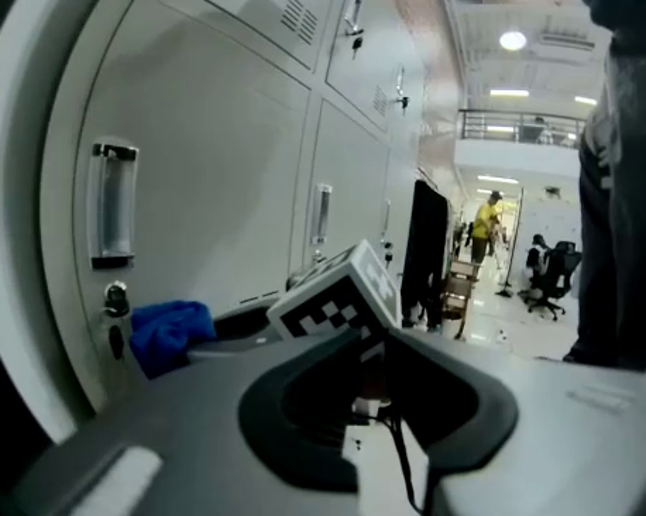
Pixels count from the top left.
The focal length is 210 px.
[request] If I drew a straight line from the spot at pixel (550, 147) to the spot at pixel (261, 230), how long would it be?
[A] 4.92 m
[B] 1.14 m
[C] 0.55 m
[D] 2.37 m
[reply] A
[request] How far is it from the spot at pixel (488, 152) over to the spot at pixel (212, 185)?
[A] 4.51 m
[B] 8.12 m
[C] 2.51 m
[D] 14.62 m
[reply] A
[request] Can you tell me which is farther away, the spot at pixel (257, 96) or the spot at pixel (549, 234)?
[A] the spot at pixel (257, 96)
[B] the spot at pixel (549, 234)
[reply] B
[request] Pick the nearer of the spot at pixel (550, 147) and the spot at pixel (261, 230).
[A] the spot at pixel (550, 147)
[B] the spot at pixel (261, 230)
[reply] B
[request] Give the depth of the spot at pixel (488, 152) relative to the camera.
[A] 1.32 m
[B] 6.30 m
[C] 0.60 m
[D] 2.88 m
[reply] D
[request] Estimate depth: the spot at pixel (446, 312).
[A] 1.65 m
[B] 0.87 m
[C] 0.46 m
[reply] A
